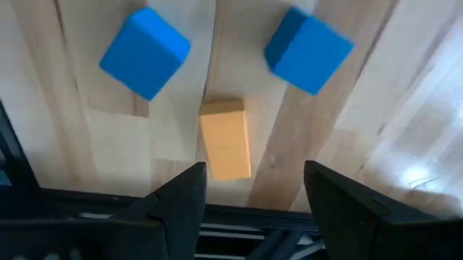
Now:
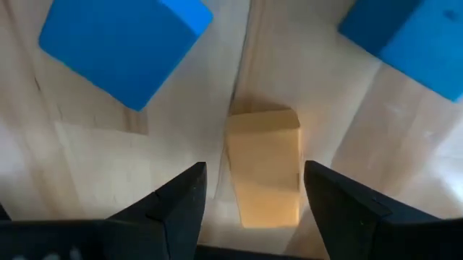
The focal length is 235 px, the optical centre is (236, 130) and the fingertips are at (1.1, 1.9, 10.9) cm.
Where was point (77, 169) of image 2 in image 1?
[96, 144]
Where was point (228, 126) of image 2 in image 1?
[201, 111]
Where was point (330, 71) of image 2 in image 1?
[262, 76]
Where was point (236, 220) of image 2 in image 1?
[209, 176]
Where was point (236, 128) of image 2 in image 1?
[206, 112]
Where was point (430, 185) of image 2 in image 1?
[336, 149]
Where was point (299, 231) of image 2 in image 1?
[255, 186]
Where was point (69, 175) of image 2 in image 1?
[90, 149]
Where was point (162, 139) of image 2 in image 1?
[158, 120]
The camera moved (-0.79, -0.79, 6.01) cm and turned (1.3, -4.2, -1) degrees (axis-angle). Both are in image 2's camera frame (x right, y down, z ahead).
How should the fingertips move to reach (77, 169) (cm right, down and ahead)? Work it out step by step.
Match in image 1: (96, 144)
Lens distortion: small
With the camera's turn undone = (96, 144) rotated by (-1.3, 4.2, 1) degrees = (118, 146)
Parallax in x = 118 - 77 = 41 px
Pixels from centre = 118 - 236 = -118 px
Depth = (focal length × move right - pixels from centre × move ahead) / parallax = (235 × (-0.79) - (-118) × 6.01) / 41 = (-185.65 - (-709.18)) / 41 = 523.53 / 41 = 12.8 cm
Right of the camera = (x - centre x) × depth / focal length = (77 - 236) × 12.8 / 235 = -8.7 cm
Down from the camera = (y - centre y) × depth / focal length = (169 - 130) × 12.8 / 235 = 2.1 cm
Offset = (right, down, depth) - fingertips = (-8.7, 2.1, 12.8) - (1.1, 1.9, 10.9) = (-9.8, 0.2, 1.9) cm
Between the fingers? no
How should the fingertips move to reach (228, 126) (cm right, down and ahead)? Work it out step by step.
Match in image 1: (201, 111)
Lens distortion: small, but the parallax is too slight for a reliable depth
Depth by eye ≈ 9.4 cm
Right of the camera = (x - centre x) × depth / focal length = (228 - 236) × 9.4 / 235 = -0.3 cm
Down from the camera = (y - centre y) × depth / focal length = (126 - 130) × 9.4 / 235 = -0.2 cm
Offset = (right, down, depth) - fingertips = (-0.3, -0.2, 9.4) - (1.1, 1.9, 10.9) = (-1.4, -2.1, -1.5) cm
Between the fingers? no
